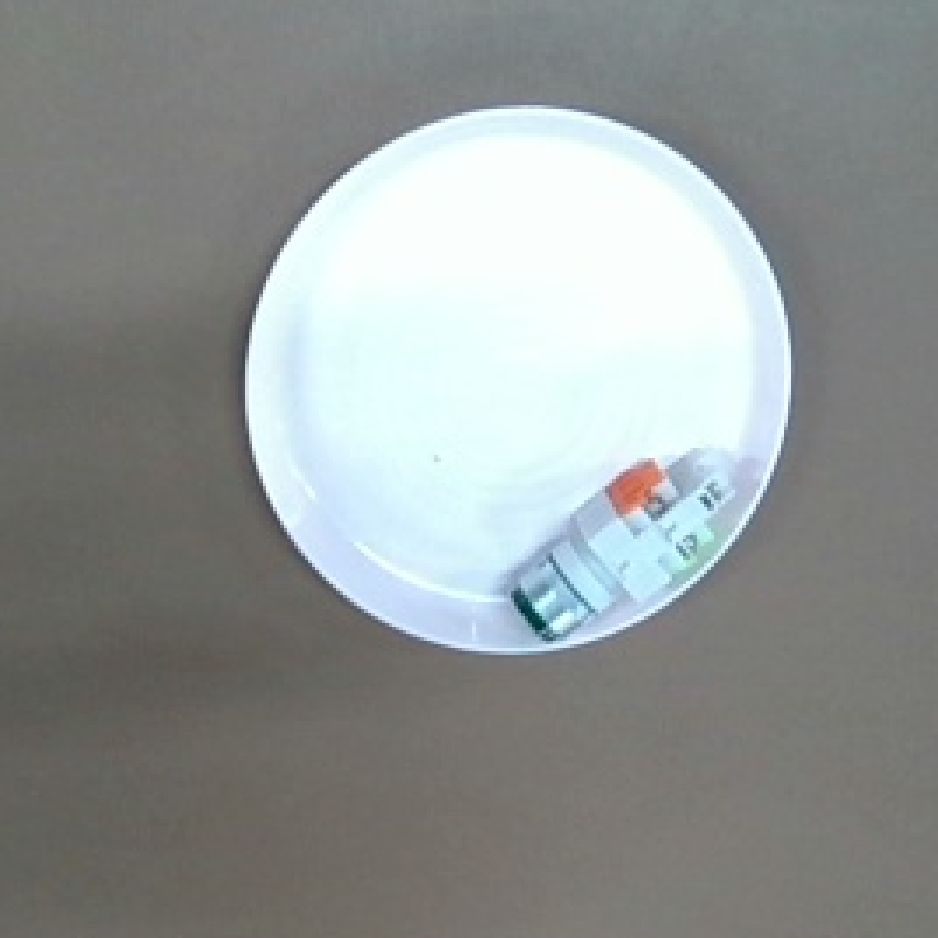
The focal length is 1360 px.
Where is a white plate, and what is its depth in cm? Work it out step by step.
Location: (523, 306)
Endpoints: (246, 381), (789, 381)
Size in the image = 789 - 246 = 543 px
Actual size ≈ 18.5 cm
Distance from the camera = focal length * actual size / size in the image = 1360 * 18.5 / 543 = 46.3 cm
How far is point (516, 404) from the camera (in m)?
0.475
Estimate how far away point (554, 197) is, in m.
0.448
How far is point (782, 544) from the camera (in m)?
0.494
